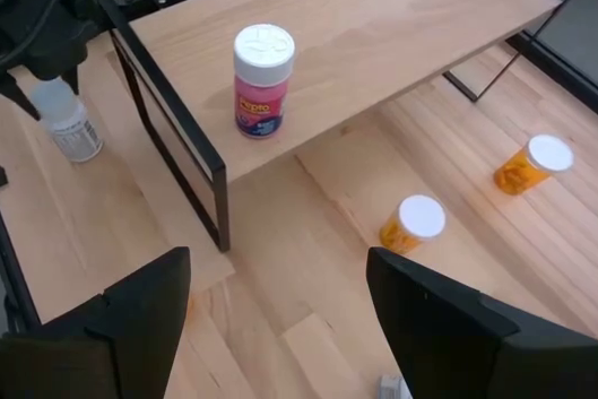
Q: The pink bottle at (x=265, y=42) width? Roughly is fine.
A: 3 cm
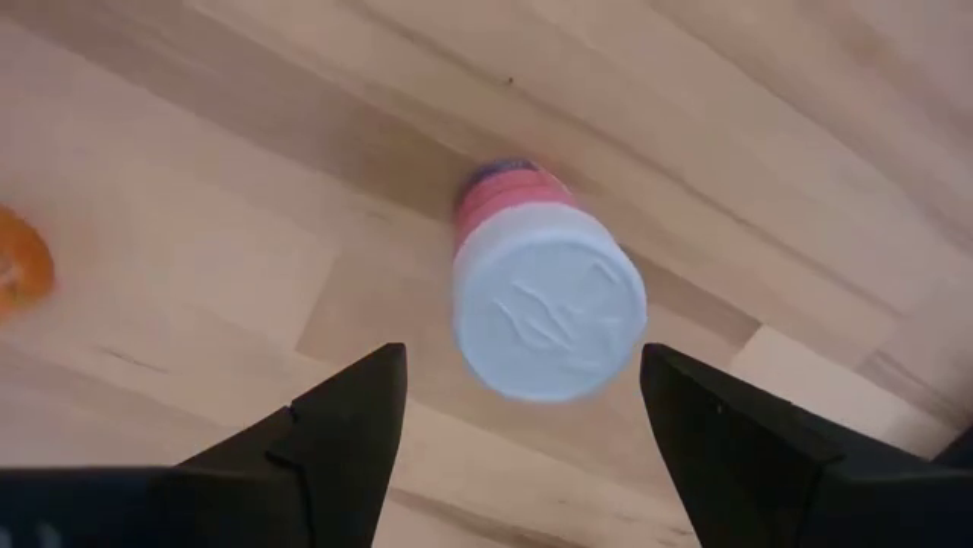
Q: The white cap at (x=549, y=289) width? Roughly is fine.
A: 4 cm
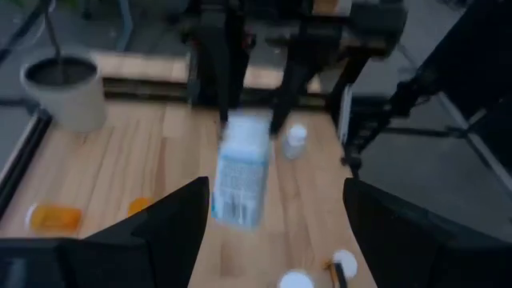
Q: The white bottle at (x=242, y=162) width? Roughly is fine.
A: 4 cm
